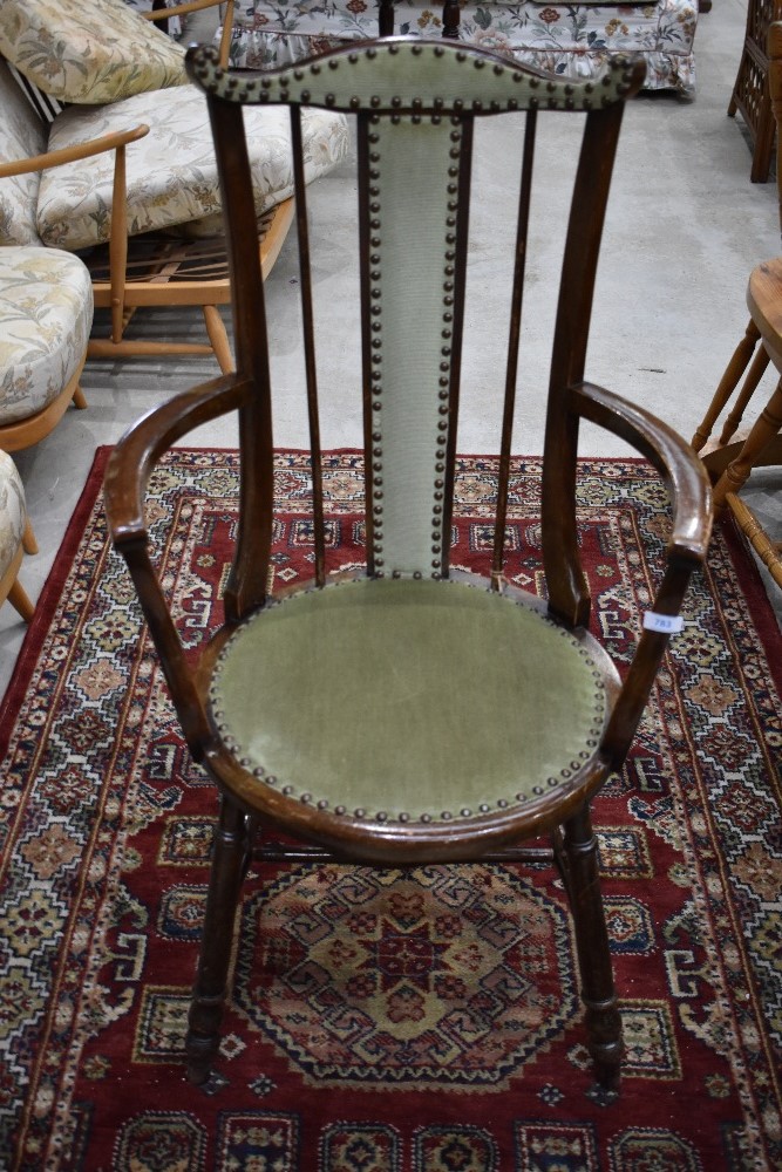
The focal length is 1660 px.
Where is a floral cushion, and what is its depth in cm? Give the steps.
Position in the image: (171, 165)
Edge pixels: (40, 189), (347, 133)
Apparent size = √((347 − 40)² + (189 − 133)²) = 312 px
Physical size ≈ 52.8 cm
Depth = focal length × physical size ÷ apparent size = 1660 × 52.8 ÷ 312 = 280.9 cm
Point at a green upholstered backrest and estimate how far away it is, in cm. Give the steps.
Position in the image: (413, 258)
Edge pixels: (371, 572), (436, 42)
Apparent size = √((436 − 371)² + (572 − 42)²) = 534 px
Physical size ≈ 50.9 cm
Depth = focal length × physical size ÷ apparent size = 1660 × 50.9 ÷ 534 = 158.2 cm
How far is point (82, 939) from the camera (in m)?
1.877
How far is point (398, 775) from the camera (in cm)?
152.0
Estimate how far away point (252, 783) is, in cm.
152.8
